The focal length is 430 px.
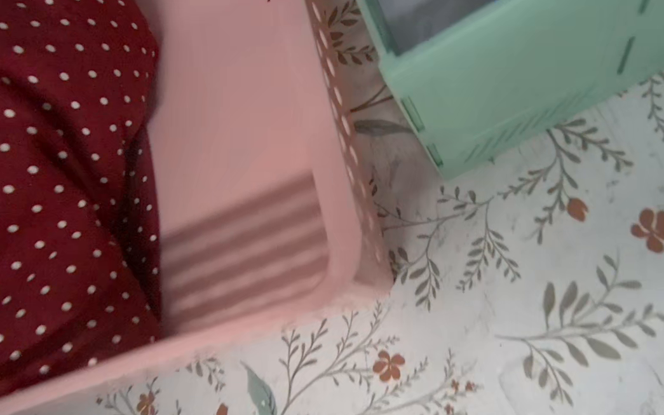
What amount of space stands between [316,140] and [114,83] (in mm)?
163

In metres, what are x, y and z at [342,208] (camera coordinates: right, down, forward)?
(0.004, 0.001, 0.132)

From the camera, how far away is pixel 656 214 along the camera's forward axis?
0.162m

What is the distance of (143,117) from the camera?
29.5 centimetres

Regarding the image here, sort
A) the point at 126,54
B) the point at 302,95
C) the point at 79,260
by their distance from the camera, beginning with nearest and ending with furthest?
the point at 302,95 < the point at 79,260 < the point at 126,54

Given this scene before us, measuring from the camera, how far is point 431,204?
210 millimetres

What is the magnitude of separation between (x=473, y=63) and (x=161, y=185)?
0.201 m

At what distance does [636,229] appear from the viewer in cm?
16.5

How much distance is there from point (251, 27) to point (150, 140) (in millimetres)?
87

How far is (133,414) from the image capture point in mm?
255

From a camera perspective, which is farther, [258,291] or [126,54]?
[126,54]

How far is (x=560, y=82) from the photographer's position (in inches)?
6.25

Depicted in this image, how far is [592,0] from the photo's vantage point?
126 mm

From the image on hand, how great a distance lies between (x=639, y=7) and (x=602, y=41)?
0.046ft

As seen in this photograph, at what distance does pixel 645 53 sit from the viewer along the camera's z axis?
158 millimetres

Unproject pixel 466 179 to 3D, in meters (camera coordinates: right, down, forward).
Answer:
(0.067, -0.013, 0.205)

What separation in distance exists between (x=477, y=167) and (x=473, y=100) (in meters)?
0.059

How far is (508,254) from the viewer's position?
0.613ft

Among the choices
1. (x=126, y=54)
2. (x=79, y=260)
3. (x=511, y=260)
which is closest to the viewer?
(x=511, y=260)

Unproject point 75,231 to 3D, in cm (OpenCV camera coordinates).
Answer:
(-11.8, 1.2, 23.3)

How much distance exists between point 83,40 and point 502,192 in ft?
0.725

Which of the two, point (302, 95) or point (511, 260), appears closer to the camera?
point (302, 95)

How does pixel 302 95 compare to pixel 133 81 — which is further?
pixel 133 81
